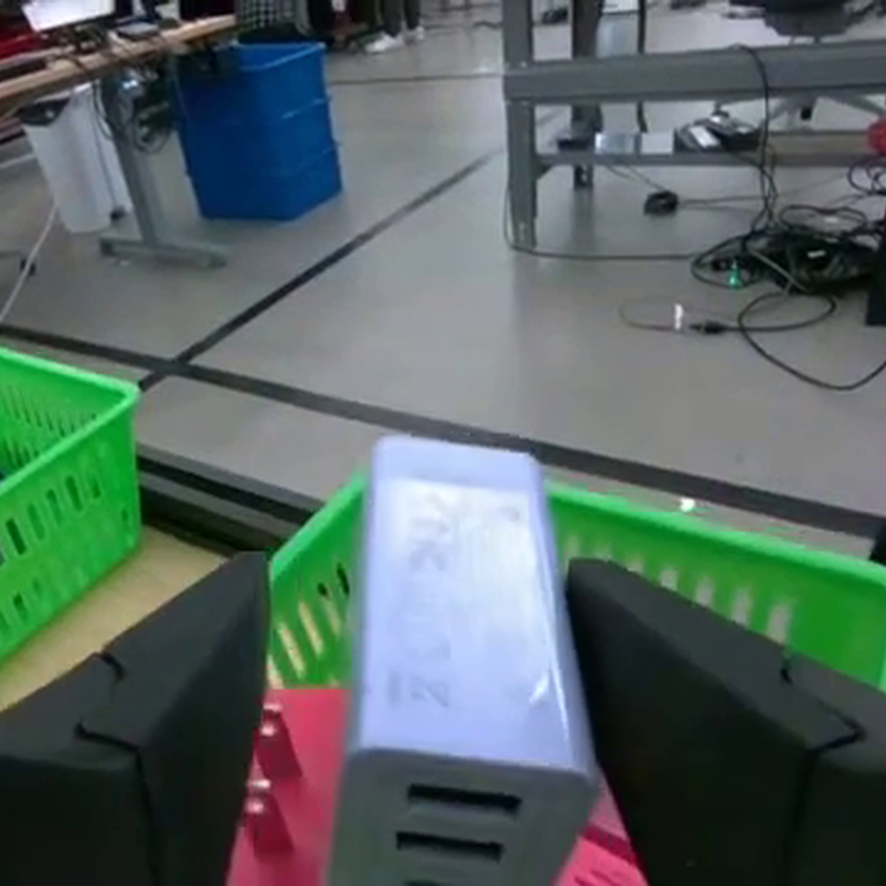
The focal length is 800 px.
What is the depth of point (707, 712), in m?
0.071
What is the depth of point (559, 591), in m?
0.094
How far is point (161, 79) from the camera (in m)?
3.000
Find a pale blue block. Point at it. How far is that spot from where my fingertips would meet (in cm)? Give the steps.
Where the fingertips would meet: at (413, 584), depth: about 10.9 cm
Pale blue block: at (456, 626), depth: about 8.6 cm
Forward = object depth - fingertip depth = 8.6 - 10.9 = -2.3 cm
Right of the fingertips: about 0.3 cm
Down from the fingertips: about 0.1 cm
Distance = sqrt(forward^2 + right^2 + down^2) = sqrt((-2.3)^2 + 0.3^2 + 0.1^2) = 2.3 cm
